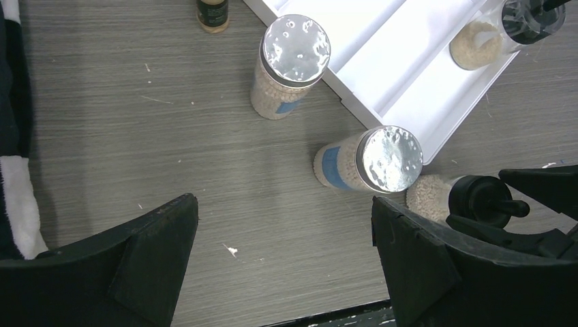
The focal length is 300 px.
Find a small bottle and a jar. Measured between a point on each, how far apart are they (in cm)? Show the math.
Small bottle: at (215, 23), depth ≈ 34.8 cm
Jar: at (296, 48), depth ≈ 23.4 cm
Difference in the image plane ≈ 11.9 cm
Depth difference = 34.8 - 23.4 = 11.4 cm
Straight-line distance = √(difference in the image plane² + depth difference²) = √(11.9² + 11.4²) = 16.5 cm
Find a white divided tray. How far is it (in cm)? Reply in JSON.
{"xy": [400, 83], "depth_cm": 41.3}
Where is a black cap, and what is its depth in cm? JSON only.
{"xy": [480, 201], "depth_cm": 30.5}
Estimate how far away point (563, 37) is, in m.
0.473
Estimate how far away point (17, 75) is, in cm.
30.6
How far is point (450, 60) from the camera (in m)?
0.429
